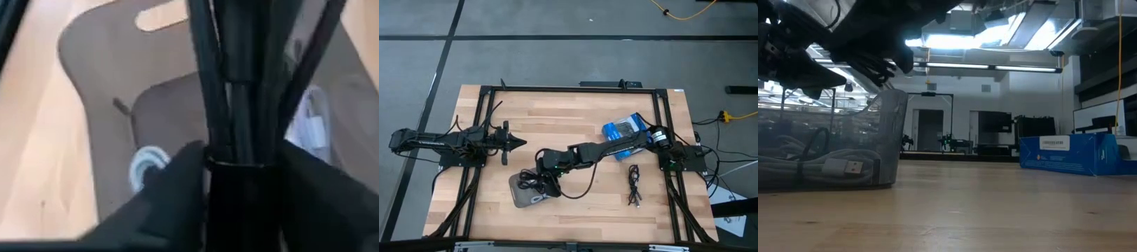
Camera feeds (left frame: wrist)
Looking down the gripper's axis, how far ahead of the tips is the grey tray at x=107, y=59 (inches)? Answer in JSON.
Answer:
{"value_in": 5.0}
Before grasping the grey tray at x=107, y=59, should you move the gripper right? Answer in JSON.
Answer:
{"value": false}
